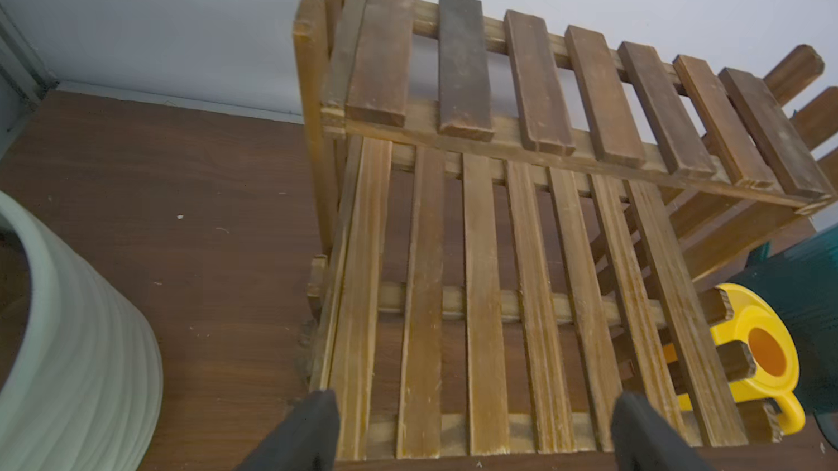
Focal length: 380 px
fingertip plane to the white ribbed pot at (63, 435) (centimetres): 4.7
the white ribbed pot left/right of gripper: left
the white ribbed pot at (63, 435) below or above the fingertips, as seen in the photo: below
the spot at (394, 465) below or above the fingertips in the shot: below
